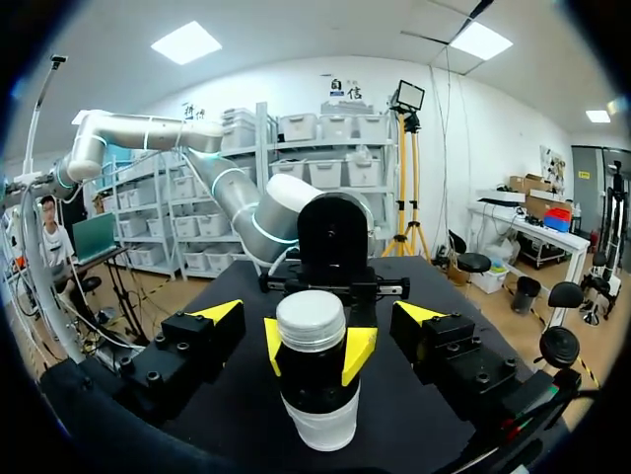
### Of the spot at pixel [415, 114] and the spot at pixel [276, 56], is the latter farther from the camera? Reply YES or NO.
YES

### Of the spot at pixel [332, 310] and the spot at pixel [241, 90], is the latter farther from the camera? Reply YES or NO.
YES

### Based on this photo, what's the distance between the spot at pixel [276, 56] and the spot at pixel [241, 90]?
2.0 ft

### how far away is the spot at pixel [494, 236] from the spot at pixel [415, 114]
6.2 ft

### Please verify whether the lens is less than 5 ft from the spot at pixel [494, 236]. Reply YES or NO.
NO

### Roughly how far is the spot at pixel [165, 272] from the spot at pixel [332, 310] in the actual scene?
8.7 ft

